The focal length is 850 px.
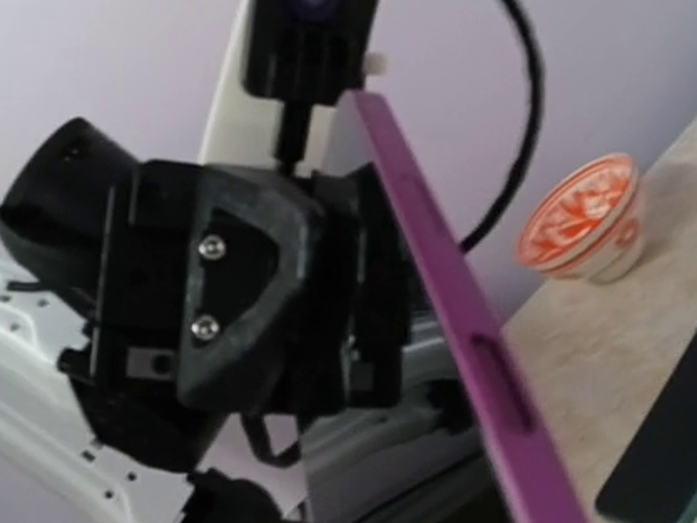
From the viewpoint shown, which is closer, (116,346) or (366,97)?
(366,97)

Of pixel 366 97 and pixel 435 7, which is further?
pixel 435 7

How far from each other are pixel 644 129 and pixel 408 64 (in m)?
0.232

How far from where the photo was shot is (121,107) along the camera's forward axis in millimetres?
695

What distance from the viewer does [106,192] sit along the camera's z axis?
29.8cm

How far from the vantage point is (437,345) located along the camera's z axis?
0.357ft

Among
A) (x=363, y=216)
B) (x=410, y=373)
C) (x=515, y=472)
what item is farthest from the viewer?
(x=363, y=216)

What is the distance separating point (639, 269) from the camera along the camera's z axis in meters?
0.616

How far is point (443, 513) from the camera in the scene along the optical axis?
0.101 meters

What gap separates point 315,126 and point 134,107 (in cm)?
48.6

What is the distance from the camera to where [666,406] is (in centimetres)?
46.6

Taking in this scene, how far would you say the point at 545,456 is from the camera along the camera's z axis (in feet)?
0.277

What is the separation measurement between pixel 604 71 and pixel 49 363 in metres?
0.571

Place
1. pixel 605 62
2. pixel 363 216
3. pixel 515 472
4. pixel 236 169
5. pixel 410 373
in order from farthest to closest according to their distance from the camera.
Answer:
pixel 605 62, pixel 236 169, pixel 363 216, pixel 410 373, pixel 515 472

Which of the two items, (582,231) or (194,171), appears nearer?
(194,171)

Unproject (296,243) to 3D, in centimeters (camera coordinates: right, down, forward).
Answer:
(-1.0, -0.4, 16.7)

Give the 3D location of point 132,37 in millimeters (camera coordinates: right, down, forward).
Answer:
(-179, -186, 684)

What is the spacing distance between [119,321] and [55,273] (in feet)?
0.271

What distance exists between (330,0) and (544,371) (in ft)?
1.442

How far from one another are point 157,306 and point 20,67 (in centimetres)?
52.0

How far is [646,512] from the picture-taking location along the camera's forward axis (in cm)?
41.8

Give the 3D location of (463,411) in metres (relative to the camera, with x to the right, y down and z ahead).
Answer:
(0.013, 0.017, 0.097)

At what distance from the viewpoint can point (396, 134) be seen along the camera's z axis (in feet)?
0.491
